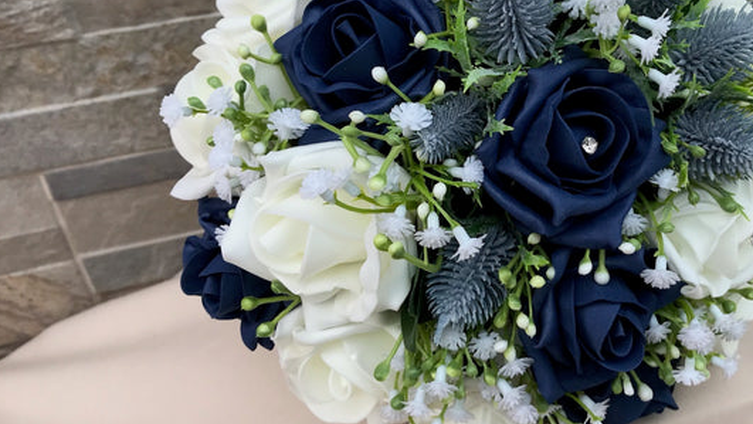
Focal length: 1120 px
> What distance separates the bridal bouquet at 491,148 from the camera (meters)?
Around 0.422m.
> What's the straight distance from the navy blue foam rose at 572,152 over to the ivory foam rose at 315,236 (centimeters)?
Around 10.2cm.
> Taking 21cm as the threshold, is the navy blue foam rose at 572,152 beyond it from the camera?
Yep.
